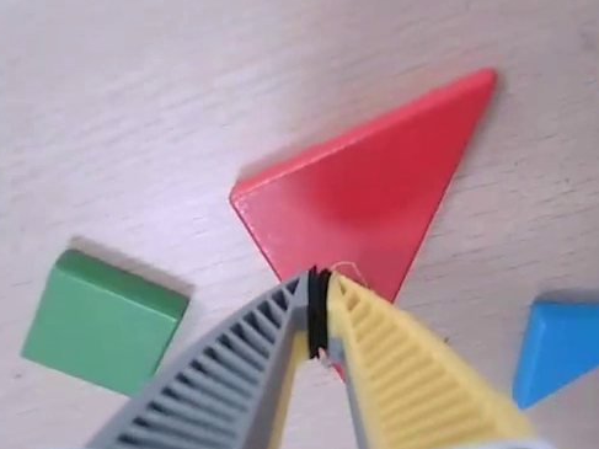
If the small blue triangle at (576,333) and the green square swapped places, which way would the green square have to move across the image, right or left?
right

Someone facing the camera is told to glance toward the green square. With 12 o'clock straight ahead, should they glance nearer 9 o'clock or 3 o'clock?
3 o'clock

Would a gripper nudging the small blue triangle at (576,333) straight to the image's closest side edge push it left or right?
right

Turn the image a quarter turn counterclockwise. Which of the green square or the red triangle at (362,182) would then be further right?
the green square

